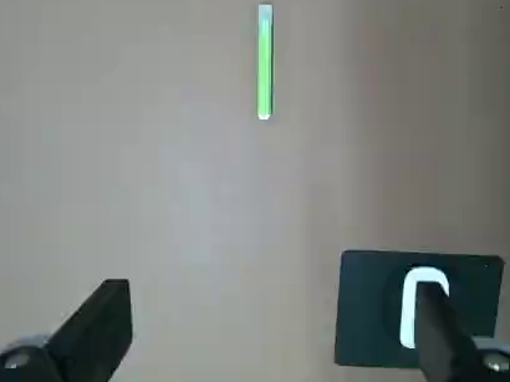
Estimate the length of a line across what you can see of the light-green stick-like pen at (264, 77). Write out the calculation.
Real size ≈ 13.3 cm
Endpoints: (264, 4), (264, 118)
Size in the image = 118 − 4 = 114 px
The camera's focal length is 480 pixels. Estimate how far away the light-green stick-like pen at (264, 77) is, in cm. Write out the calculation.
Distance = focal length × real size / size in the image = 480 × 13.3 / 114 = 56.0 cm
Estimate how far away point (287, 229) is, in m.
0.605
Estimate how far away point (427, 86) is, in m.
0.576
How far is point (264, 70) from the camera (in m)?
0.567
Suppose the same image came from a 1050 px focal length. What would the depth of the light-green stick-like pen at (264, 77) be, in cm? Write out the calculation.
Distance = focal length × real size / size in the image = 1050 × 13.3 / 114 = 122.5 cm
